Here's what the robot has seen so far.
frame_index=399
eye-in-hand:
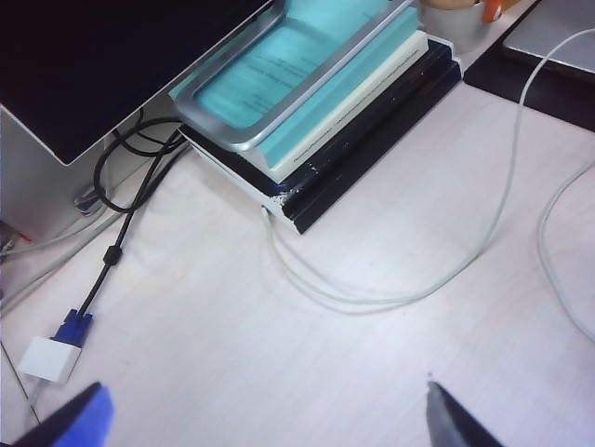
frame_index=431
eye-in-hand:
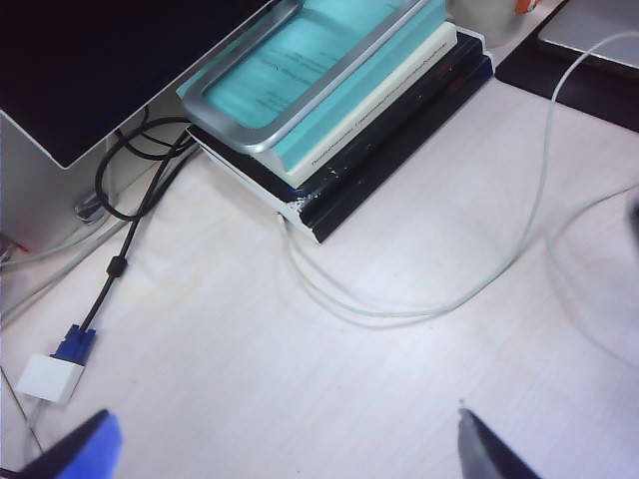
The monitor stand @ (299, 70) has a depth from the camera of 0.475 m.
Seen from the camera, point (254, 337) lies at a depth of 0.438 m.
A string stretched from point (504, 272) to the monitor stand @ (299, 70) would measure 0.289 m.
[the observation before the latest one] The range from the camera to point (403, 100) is 0.502 m.
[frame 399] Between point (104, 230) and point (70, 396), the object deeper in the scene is point (104, 230).
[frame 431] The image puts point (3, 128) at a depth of 0.458 m.
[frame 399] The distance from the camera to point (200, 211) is 0.534 m.
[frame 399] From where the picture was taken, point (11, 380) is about 0.470 m away.
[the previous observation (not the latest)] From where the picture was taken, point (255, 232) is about 0.495 m away.
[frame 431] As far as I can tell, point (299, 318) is 0.436 m from the camera.
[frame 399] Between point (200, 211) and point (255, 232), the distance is 0.087 m.
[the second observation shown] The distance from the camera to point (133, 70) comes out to 0.348 m.
